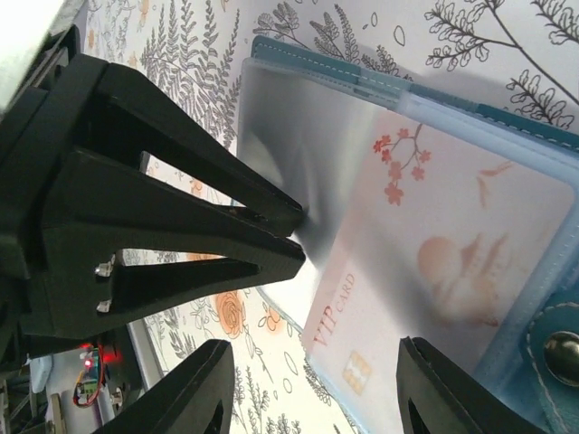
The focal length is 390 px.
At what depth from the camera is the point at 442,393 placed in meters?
0.06

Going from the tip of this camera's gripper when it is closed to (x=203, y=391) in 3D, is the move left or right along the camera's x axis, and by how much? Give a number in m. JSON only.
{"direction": "left", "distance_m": 0.024}

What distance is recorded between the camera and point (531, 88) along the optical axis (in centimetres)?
8.9

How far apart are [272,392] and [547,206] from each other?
0.15 metres

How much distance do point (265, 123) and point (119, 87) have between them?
2.19 inches

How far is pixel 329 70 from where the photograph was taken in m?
0.14

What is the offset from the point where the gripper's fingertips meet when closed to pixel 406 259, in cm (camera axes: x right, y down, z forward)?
(2.4, -2.3, 0.7)

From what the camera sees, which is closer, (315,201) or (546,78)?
(546,78)

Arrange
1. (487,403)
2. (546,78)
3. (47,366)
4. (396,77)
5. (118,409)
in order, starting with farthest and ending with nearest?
(47,366) → (118,409) → (396,77) → (546,78) → (487,403)

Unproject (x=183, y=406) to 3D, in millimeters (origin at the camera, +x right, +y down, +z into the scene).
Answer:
(-17, 31, 64)

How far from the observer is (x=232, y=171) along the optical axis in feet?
0.44

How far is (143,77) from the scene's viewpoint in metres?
0.12

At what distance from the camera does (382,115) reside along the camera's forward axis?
0.344 feet

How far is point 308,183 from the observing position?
145 mm

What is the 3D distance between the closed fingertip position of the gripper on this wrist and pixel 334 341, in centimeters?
3.1

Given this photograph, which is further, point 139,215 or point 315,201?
point 315,201

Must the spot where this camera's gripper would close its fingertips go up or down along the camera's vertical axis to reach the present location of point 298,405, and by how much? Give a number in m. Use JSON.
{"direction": "down", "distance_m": 0.046}

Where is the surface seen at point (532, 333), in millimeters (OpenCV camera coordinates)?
(50, 24, 76)

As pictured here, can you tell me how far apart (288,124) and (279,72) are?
0.02 meters

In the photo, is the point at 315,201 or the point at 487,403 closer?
the point at 487,403

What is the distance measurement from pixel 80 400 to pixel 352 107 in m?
0.38

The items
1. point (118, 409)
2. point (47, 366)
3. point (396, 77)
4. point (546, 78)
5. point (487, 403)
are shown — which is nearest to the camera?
point (487, 403)

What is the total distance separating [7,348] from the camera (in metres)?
0.11

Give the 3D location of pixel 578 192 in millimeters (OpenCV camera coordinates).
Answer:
(56, -5, 71)

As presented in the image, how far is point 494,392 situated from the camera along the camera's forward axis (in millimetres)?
82

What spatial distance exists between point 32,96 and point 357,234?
0.312 ft

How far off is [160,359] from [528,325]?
0.28 m
